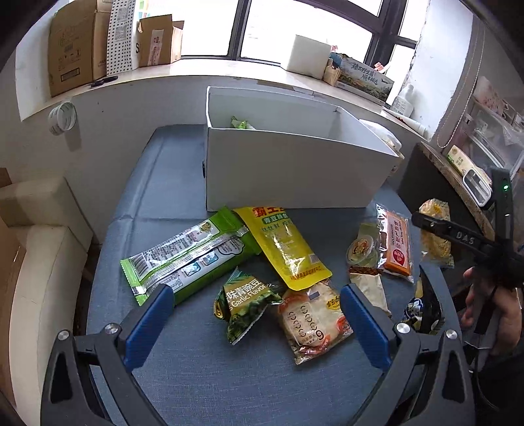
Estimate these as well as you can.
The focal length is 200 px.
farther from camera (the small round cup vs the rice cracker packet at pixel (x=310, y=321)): The small round cup
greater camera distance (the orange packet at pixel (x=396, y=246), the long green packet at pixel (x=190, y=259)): The orange packet
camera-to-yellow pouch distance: 0.22 meters
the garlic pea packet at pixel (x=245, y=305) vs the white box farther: The white box
